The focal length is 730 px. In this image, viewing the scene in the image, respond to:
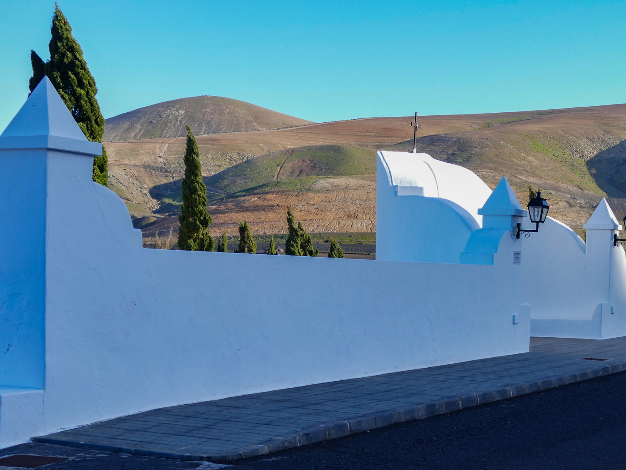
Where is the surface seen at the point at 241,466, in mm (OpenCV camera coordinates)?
(-552, 1777, 5605)

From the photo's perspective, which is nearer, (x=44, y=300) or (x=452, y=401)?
(x=44, y=300)

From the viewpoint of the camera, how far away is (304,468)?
5649mm

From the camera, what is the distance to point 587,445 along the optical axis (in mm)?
6745

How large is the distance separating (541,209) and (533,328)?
4.79 meters

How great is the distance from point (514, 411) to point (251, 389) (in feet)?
10.1

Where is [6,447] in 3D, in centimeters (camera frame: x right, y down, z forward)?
(-257, 178, 613)

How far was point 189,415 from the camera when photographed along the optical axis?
7.28m

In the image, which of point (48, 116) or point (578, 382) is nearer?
point (48, 116)

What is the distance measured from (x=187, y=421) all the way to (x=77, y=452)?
129 cm

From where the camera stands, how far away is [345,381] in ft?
32.5

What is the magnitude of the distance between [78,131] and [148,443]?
3037 millimetres

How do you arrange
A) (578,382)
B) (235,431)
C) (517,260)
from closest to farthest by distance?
(235,431), (578,382), (517,260)

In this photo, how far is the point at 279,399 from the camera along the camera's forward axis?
8.29m

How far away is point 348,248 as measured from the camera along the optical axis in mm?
59236

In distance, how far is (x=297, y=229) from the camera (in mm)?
35911

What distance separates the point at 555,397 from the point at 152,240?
4845 cm

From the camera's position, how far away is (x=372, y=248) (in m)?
59.2

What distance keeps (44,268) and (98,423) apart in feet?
5.15

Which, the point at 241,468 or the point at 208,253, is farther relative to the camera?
the point at 208,253

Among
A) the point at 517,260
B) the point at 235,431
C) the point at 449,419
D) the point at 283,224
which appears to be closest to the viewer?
the point at 235,431

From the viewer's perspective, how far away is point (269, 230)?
229 ft

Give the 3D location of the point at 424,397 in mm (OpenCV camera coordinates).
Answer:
(1314, 1919, 8618)
